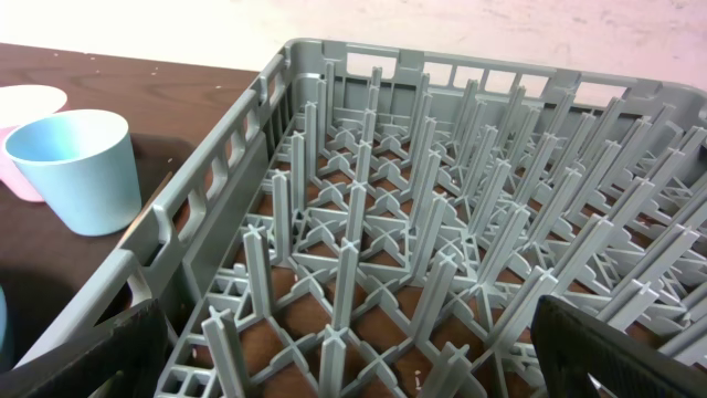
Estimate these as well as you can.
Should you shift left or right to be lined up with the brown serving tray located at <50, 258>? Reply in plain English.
The brown serving tray located at <50, 258>? left.

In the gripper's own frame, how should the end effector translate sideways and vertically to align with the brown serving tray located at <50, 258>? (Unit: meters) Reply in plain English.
Shift 0.234 m left and 0.086 m down.

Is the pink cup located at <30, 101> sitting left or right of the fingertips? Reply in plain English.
I'd say left.

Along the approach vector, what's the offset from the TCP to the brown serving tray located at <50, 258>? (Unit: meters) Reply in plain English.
Estimated 0.157 m.

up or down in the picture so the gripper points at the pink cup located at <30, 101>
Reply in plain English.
The answer is up.

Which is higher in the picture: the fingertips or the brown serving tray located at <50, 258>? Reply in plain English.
The brown serving tray located at <50, 258> is higher in the picture.

